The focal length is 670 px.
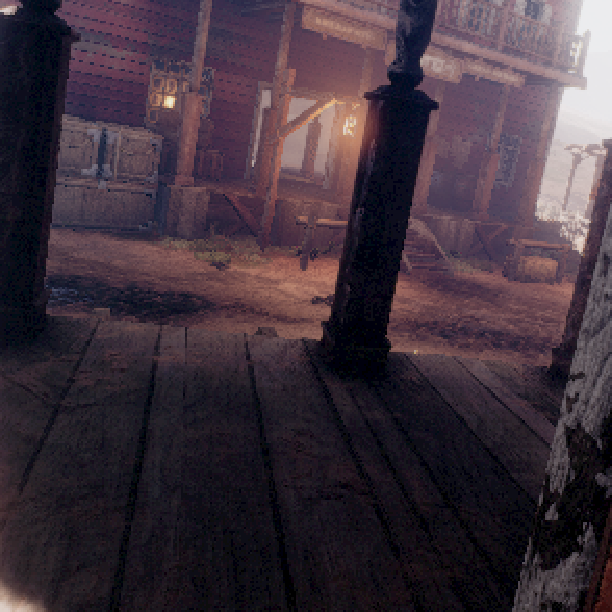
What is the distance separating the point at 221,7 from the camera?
14188 mm

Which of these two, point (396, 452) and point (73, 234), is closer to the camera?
point (396, 452)

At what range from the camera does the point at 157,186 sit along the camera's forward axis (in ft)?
39.8

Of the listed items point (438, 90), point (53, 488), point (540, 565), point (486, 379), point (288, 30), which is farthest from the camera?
point (438, 90)

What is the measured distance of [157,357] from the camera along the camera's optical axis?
3.70m

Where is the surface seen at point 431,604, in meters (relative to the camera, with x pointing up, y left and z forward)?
(-0.89, -0.39, 2.09)

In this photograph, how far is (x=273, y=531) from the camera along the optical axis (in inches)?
91.7

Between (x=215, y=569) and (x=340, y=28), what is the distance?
11836mm

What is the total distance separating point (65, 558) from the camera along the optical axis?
2.04 m

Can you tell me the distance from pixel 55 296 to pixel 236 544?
6232mm

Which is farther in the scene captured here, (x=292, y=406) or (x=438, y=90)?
(x=438, y=90)

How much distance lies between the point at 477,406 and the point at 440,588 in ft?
5.62

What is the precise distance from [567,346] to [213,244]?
8.30m

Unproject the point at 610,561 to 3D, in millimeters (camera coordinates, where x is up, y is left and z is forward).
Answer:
(-490, -595, 1317)

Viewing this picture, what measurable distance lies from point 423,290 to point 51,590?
10.2m

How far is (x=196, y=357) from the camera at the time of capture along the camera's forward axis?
381cm

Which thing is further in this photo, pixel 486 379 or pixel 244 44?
pixel 244 44

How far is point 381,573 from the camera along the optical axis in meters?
2.20

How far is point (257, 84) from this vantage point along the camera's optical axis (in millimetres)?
15130

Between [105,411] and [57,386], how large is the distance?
0.34 metres

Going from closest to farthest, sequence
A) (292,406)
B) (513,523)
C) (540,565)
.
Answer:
(540,565) → (513,523) → (292,406)

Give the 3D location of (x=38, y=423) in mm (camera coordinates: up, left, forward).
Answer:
(-461, 1071, 2810)

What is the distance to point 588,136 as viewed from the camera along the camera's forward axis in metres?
67.3
